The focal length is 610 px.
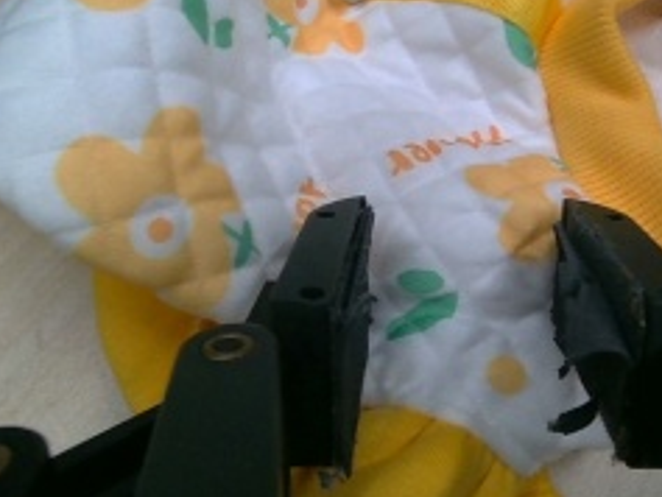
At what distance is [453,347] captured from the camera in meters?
0.092

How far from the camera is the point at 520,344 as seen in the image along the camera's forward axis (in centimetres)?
9.1

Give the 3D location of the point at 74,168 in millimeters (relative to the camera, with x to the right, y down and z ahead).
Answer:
(-34, -11, 87)

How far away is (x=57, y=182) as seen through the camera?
8.6 cm

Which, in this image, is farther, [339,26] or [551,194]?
[339,26]

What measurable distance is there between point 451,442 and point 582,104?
0.069 metres

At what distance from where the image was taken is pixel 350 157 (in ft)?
0.350

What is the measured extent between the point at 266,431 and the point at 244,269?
0.137 feet

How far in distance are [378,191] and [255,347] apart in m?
0.042

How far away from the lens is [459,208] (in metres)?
0.095

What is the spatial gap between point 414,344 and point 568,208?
0.032 meters

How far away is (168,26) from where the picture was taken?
0.307ft

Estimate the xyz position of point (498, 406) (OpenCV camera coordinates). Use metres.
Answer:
(0.025, 0.024, 0.090)

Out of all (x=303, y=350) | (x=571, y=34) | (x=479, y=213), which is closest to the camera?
(x=303, y=350)

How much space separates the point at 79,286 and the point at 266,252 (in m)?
0.051

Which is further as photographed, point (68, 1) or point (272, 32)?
point (272, 32)

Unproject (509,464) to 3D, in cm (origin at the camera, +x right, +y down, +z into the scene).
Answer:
(2.7, 3.3, 9.1)

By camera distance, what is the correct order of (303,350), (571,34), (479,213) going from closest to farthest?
(303,350) → (479,213) → (571,34)

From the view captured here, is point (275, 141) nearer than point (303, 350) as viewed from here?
No

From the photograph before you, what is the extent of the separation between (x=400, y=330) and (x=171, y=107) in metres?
0.048

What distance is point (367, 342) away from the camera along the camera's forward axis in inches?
3.56

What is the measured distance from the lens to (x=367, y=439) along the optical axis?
3.59 inches

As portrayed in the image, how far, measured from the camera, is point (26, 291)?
0.128 metres
